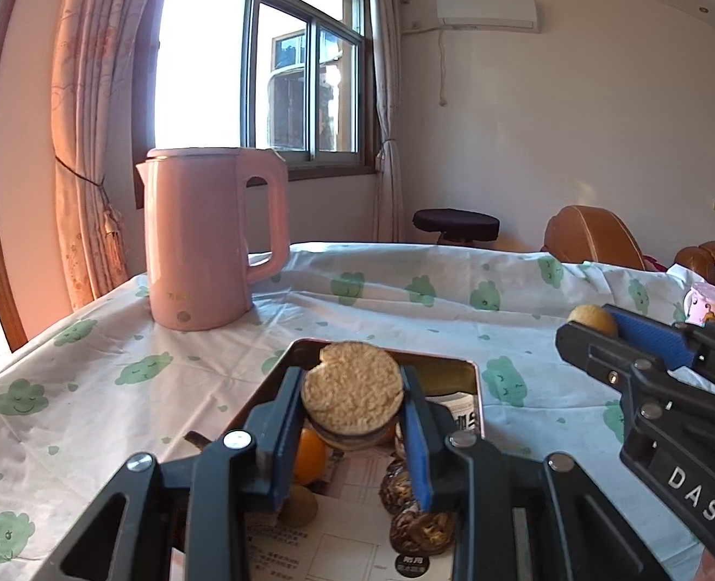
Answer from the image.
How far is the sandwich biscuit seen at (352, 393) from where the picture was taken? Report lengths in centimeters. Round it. 10cm
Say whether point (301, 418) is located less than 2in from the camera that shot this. Nope
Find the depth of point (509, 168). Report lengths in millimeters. 2196mm
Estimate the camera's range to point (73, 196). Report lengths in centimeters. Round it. 61cm
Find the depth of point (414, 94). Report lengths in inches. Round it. 90in
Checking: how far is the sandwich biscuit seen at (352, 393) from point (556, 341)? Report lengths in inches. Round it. 4in
